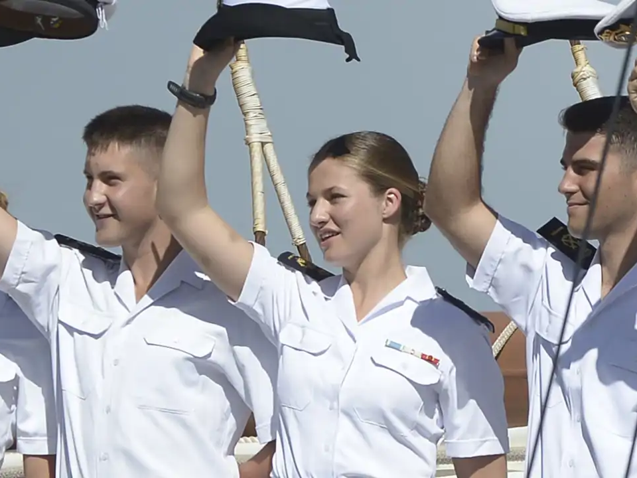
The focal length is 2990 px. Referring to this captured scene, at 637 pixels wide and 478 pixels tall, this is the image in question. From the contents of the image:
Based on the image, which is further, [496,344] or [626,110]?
[496,344]

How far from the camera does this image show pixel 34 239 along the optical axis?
7088 millimetres

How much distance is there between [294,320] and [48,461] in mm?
910

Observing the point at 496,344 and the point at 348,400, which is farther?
the point at 496,344

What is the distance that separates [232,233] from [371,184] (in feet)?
1.10

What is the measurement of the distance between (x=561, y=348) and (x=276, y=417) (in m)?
0.86

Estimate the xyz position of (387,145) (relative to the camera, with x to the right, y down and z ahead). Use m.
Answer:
(0.16, -0.22, 7.00)

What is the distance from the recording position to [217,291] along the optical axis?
709cm

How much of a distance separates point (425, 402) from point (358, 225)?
47 cm

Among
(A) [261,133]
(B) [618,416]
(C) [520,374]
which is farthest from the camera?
(C) [520,374]

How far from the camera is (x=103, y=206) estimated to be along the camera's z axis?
6920 mm

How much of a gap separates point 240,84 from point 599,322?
3072 mm

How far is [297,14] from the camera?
6379mm

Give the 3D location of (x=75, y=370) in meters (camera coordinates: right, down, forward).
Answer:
(-0.57, 0.31, 7.00)

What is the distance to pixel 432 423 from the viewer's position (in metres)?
6.55

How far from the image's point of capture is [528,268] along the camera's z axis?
6.58 metres

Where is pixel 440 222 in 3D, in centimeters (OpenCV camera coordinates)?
(27, -4, 662)

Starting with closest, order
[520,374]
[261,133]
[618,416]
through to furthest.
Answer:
[618,416] < [261,133] < [520,374]

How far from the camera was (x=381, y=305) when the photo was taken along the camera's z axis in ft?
22.1

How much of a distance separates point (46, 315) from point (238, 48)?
847 mm

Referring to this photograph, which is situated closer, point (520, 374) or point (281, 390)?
point (281, 390)

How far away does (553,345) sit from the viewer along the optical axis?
6338mm

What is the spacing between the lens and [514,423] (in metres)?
12.3
